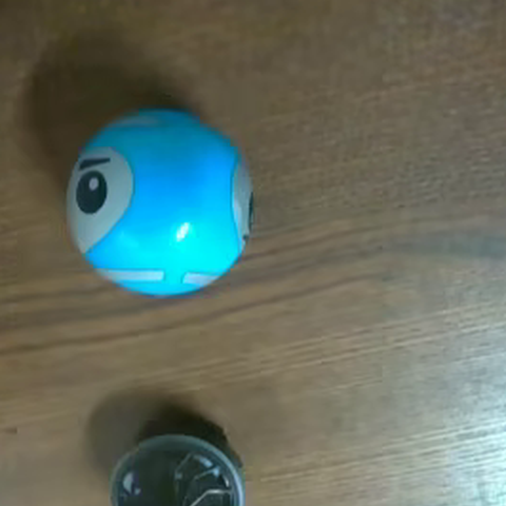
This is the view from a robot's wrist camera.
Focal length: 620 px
What's the blue ball's width (meters)? Just the number.
0.056
Distance of the blue ball from the lens (meters)? Just the number.
0.179
